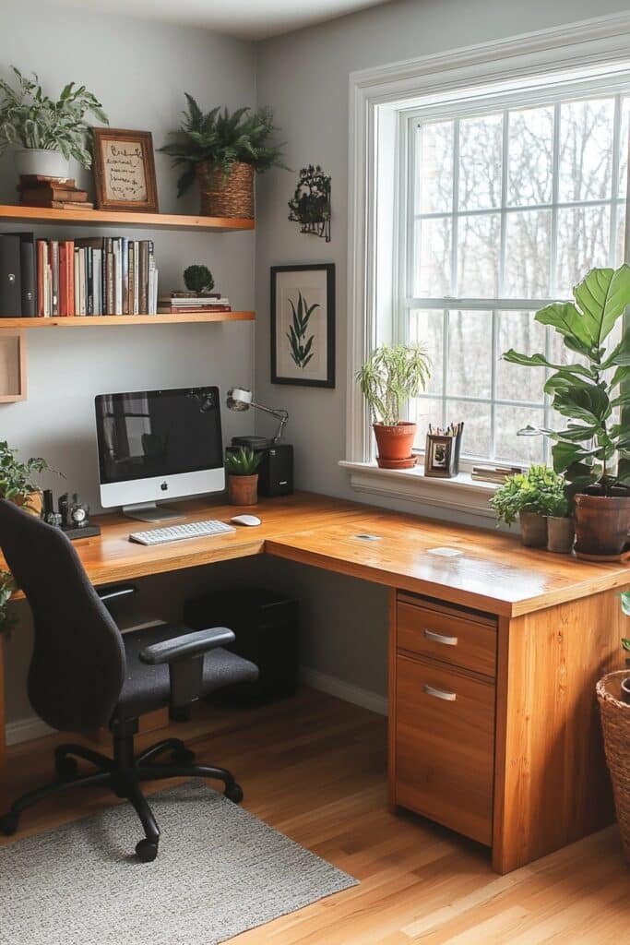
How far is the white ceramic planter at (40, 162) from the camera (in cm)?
349.8
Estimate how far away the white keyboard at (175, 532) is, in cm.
350.6
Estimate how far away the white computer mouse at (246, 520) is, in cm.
368.0
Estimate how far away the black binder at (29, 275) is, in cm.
346.3
